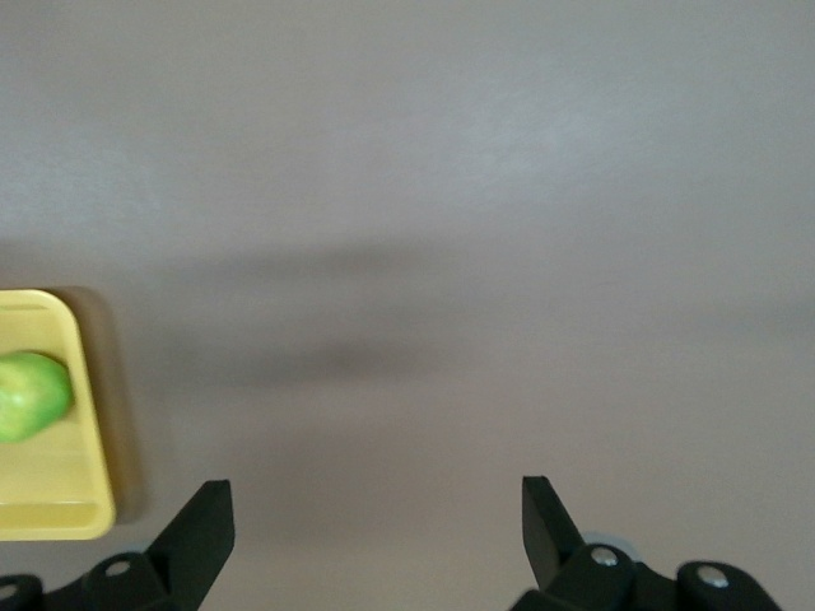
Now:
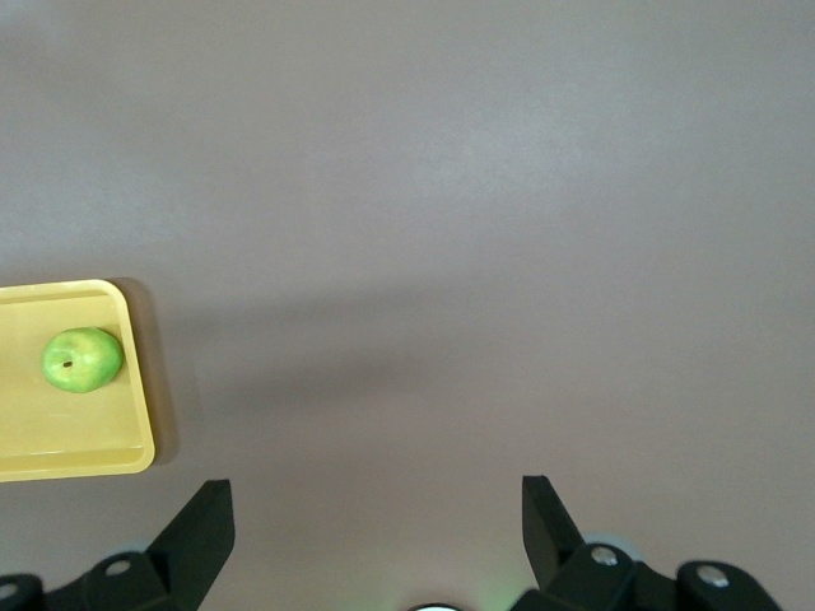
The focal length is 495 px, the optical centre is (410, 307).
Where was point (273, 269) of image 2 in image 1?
[275, 285]
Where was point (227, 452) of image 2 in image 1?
hidden
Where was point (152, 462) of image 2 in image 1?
[111, 525]
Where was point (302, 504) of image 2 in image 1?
[302, 581]
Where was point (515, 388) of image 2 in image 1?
[588, 455]
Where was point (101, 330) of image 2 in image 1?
[40, 355]
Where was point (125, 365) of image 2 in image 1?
[73, 402]
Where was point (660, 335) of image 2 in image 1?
[789, 397]
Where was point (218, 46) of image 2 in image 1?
out of view
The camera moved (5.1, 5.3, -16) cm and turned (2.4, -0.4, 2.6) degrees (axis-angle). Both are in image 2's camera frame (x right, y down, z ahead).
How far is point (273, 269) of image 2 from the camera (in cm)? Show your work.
Same point in image 1: (275, 285)
Lens distortion: small
Without the rotation = (275, 285) rotated by (-2.4, 0.4, -2.6) degrees = (278, 312)
Shift in y = 312 - 269 = 43 px
Pixels from centre = 312 - 307 = 5 px
Depth = (focal length * move down - pixels from centre * move ahead) / shift = (495 * 5.3 - 5 * (-16)) / 43 = (2623.5 - (-80)) / 43 = 2703.5 / 43 = 62.9 cm
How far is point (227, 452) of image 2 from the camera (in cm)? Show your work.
Same point in image 1: hidden, so can't triangulate
Estimated depth ~ 67.4 cm
